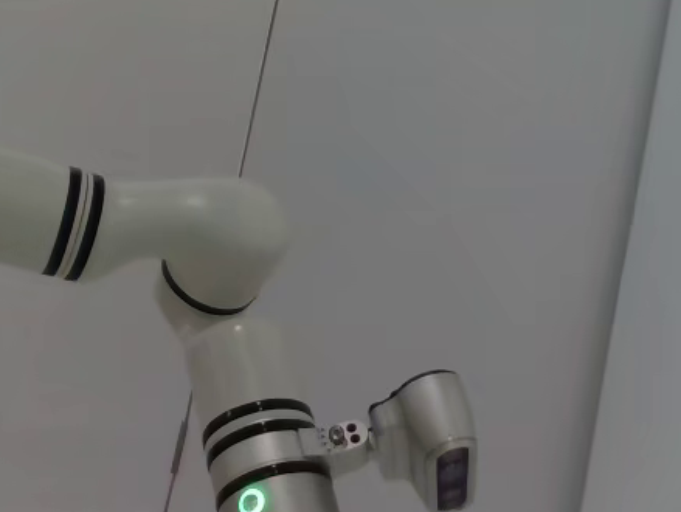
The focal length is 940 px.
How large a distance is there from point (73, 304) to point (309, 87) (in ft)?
0.866

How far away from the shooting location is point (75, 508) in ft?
2.420

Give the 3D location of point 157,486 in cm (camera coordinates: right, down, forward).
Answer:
(-14.7, 18.6, 75.1)

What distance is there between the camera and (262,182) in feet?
2.583

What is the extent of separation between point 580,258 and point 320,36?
0.300 m

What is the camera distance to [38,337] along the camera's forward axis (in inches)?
29.14

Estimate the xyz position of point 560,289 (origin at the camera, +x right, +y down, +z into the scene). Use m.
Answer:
(0.196, 0.030, 0.835)

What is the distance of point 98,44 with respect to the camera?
0.767 metres

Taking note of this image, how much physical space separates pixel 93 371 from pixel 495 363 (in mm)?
340

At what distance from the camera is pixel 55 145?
75.4 cm

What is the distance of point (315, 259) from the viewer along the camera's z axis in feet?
2.596

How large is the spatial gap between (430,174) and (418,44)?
113mm

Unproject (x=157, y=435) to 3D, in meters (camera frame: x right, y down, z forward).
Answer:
(-0.148, 0.145, 0.754)

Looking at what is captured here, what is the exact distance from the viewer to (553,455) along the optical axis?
0.821 m

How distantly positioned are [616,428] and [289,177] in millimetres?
355

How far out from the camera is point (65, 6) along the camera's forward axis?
0.765m

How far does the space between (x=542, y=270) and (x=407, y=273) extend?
124 millimetres

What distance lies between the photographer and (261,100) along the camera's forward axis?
79.1 cm
